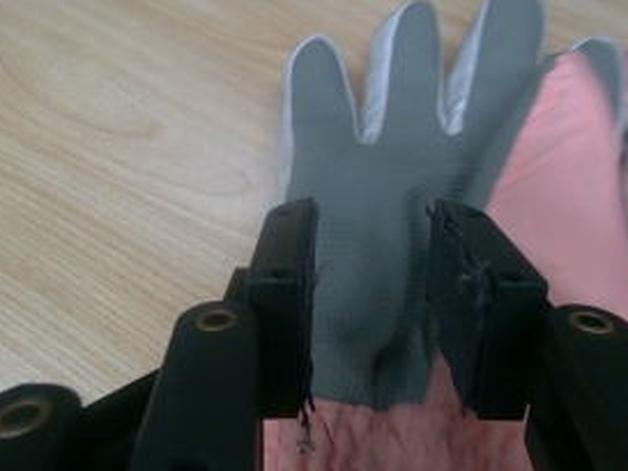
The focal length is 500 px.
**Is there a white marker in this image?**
No.

